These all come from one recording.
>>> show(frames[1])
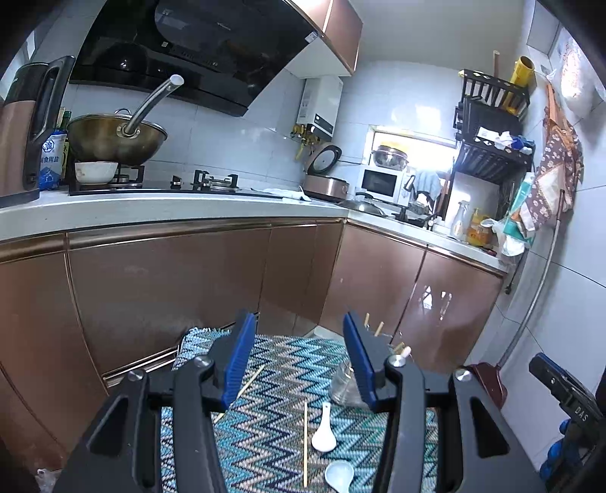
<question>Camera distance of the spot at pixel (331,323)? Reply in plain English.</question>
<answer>Roughly 1.35 m.</answer>
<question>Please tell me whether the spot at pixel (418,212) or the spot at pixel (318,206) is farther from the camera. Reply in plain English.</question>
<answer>It would be the spot at pixel (418,212).</answer>
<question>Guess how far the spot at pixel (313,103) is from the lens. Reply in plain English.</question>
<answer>That's 1.34 m.</answer>
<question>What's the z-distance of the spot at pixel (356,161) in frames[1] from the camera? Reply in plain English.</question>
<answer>It's 1.68 m away.</answer>
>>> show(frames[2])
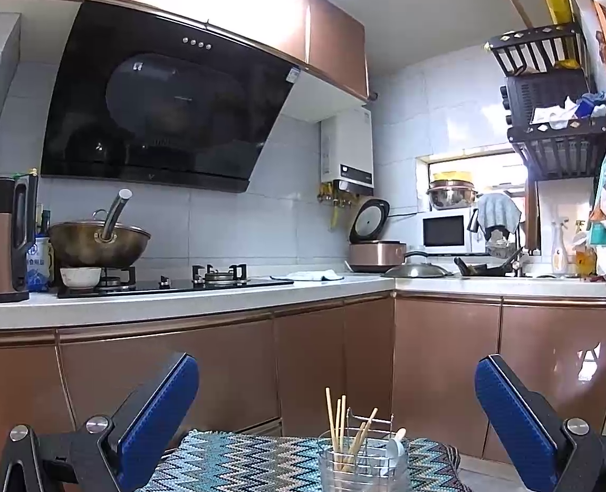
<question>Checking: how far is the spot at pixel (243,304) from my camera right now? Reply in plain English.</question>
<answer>Depth: 0.81 m.</answer>
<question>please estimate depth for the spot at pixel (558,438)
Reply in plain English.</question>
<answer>I'd estimate 0.06 m.</answer>
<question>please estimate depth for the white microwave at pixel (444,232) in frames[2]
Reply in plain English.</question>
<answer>It's roughly 1.65 m from the lens.</answer>
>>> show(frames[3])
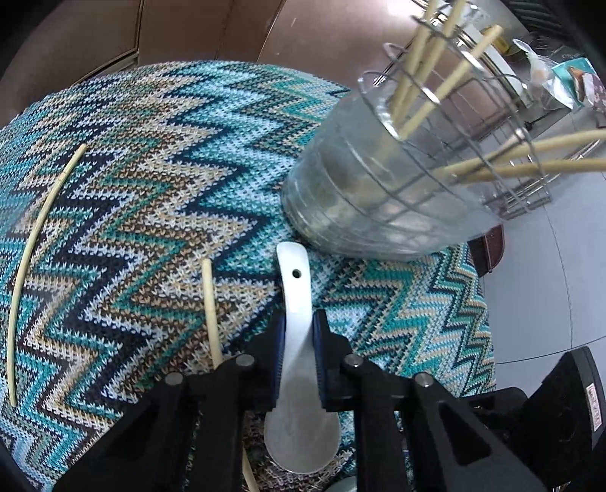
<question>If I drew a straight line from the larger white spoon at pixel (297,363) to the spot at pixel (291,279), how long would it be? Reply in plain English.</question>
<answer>They're about 0.04 m apart.</answer>
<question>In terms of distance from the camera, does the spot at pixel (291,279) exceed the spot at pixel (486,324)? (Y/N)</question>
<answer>N</answer>
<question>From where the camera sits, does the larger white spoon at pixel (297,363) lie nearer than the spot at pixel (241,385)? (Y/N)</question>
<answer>N</answer>
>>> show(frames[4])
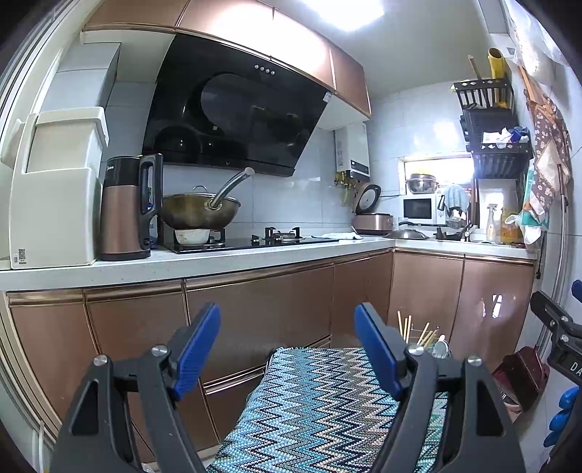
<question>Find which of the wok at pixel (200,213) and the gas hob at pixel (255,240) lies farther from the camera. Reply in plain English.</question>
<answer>The gas hob is further away.</answer>
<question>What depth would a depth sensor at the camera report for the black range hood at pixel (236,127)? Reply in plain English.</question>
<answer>Approximately 0.88 m.</answer>
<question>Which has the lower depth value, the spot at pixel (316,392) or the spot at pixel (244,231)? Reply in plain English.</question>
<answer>It looks like the spot at pixel (316,392) is nearer.</answer>
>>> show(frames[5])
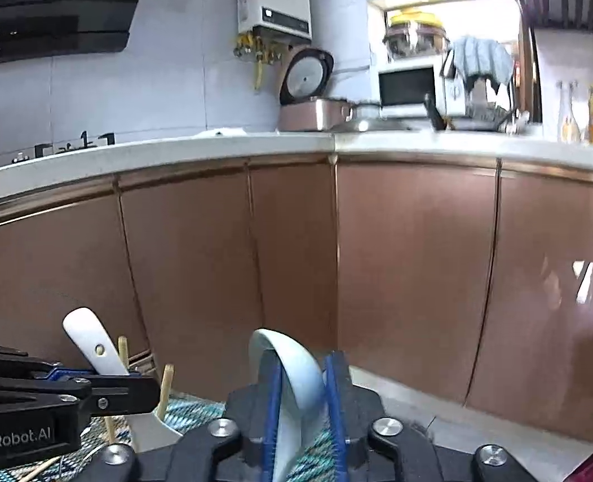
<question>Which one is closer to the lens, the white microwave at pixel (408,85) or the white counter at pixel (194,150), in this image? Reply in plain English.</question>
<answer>Pretty sure it's the white counter.</answer>
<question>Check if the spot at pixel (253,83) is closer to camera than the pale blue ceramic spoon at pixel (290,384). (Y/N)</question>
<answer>N</answer>
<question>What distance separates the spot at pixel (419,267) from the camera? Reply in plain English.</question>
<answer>It's about 0.85 m away.</answer>
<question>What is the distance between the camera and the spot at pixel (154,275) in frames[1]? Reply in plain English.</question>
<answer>Close to 0.42 m.</answer>
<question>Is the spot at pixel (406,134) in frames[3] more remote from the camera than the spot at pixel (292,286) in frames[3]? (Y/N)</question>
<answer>N</answer>
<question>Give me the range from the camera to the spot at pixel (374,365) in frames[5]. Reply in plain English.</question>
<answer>About 1.01 m.</answer>
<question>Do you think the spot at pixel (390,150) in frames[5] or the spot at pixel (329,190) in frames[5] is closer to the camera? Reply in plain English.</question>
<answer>It's the spot at pixel (390,150) in frames[5].</answer>
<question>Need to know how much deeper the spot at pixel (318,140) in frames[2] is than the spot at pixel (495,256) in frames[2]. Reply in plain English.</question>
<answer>0.41 m farther.</answer>
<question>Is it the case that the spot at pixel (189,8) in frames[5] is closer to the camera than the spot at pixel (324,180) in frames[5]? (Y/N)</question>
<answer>N</answer>
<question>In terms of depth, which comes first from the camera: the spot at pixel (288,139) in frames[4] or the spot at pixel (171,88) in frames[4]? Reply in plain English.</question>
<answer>The spot at pixel (171,88) in frames[4], it seems.</answer>
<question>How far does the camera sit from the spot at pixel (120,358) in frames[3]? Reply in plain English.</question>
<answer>It's roughly 0.08 m from the lens.</answer>
